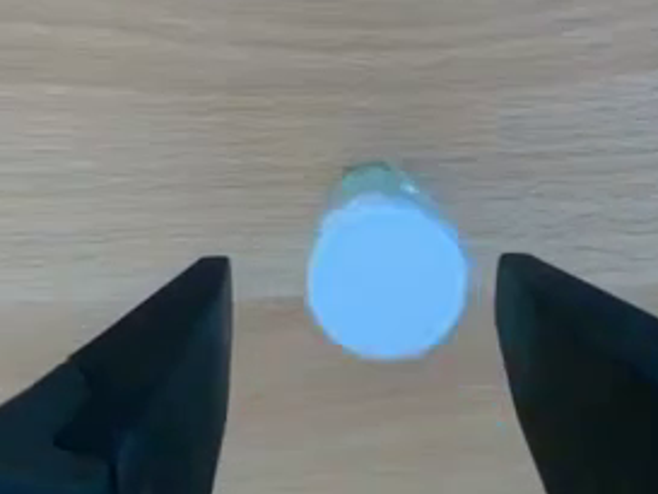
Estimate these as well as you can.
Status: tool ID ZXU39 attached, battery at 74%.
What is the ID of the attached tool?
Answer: The attached tool's ID is ZXU39.
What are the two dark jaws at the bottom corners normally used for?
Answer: They are normally used for gripping and holding objects.
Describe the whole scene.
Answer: A blurry view looks down on a light wood-grain surface. A single object with a round, pale blue-white face and a greenish, see-through-looking part behind it sits near the middle. Two dark gripper fingers reach in from the lower left and lower right, with a gap between them.
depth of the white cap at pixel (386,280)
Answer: 5.0 inches.
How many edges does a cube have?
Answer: Twelve edges
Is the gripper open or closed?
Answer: The gripper is open.
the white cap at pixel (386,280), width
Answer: 1.0 inches.
